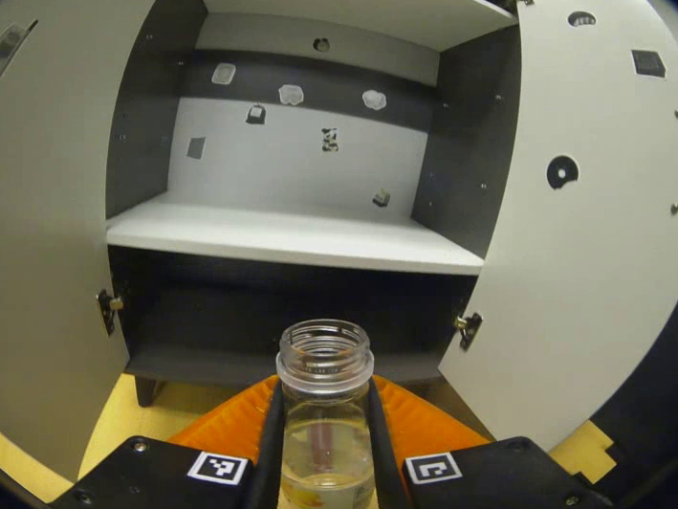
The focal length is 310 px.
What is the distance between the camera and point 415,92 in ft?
1.69

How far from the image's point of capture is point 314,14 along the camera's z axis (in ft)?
1.31

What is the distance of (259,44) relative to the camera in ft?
1.36

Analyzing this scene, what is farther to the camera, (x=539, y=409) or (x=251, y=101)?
(x=251, y=101)

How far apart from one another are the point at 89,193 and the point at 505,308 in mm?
434

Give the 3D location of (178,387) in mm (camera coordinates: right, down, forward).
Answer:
(-249, 241, 390)

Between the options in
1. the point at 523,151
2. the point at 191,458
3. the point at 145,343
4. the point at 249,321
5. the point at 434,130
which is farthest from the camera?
the point at 434,130

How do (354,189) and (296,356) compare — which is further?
(354,189)

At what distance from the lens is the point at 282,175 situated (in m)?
0.53

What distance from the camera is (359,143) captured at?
1.749 feet

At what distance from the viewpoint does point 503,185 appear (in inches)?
13.65

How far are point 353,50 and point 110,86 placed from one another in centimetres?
45.3

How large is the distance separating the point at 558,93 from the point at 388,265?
306mm

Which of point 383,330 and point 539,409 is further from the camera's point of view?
point 383,330

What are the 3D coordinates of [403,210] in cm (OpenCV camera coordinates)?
(13.3, -10.2, 61.7)

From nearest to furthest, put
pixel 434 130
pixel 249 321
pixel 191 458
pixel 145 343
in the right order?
1. pixel 191 458
2. pixel 145 343
3. pixel 249 321
4. pixel 434 130

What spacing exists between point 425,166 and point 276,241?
1.266 ft

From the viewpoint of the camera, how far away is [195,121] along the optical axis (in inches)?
17.86

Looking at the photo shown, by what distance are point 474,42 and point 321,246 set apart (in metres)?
0.50

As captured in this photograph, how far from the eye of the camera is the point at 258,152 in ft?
1.65

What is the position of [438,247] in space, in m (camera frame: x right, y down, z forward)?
(0.137, -0.011, 0.404)

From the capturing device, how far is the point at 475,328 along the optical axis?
13.05 inches

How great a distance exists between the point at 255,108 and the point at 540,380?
600 mm
